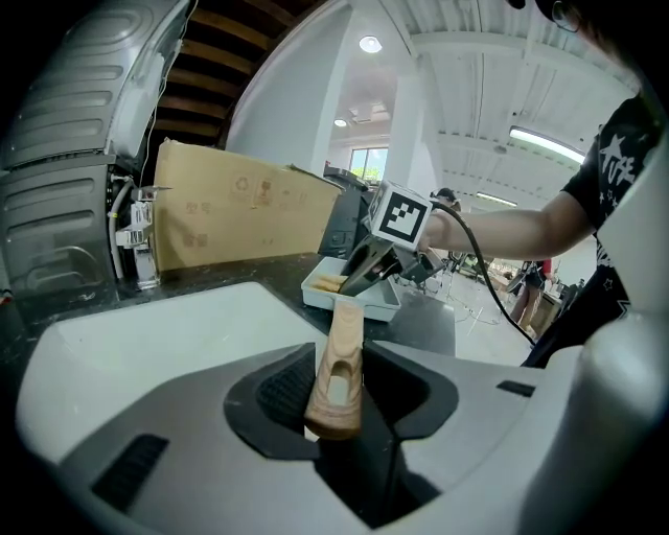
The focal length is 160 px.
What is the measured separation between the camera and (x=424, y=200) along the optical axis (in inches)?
6.96

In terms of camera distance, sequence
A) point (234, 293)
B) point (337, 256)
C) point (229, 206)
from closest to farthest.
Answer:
point (234, 293) → point (229, 206) → point (337, 256)

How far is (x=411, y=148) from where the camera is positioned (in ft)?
3.536

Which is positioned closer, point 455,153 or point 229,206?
point 229,206

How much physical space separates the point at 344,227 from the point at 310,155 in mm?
638

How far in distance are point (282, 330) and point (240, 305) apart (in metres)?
0.093

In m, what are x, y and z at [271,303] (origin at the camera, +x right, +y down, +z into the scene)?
(-0.112, 0.066, 0.258)

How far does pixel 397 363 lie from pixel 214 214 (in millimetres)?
424

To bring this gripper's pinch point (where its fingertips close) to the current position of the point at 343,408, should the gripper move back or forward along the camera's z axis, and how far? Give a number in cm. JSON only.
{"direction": "back", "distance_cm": 3.2}

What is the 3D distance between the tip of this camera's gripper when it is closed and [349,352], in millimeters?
20

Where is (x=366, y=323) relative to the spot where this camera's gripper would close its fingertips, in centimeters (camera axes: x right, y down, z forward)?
(4.0, 3.8, 12.8)

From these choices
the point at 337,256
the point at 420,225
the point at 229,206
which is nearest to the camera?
the point at 420,225

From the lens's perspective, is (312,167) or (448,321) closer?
(448,321)

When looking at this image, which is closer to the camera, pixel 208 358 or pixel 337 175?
pixel 208 358

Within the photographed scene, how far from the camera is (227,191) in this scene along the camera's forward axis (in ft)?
0.983

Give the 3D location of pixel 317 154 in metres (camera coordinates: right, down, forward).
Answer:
(-0.095, -0.566, 0.698)

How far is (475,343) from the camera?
4.635 feet

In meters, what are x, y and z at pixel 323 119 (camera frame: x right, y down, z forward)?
(-0.065, -0.755, 0.639)

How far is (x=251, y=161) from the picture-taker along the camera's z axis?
0.303 m

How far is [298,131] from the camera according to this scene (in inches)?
28.31

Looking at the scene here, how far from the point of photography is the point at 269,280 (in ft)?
1.069

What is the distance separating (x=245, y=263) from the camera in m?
0.382

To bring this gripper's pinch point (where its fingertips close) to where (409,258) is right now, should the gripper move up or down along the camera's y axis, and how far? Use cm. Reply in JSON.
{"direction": "up", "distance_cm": 6.3}

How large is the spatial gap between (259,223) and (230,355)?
344mm

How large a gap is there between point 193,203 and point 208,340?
0.291 m

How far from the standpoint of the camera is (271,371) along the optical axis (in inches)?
2.49

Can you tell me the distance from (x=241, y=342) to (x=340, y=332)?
129 mm
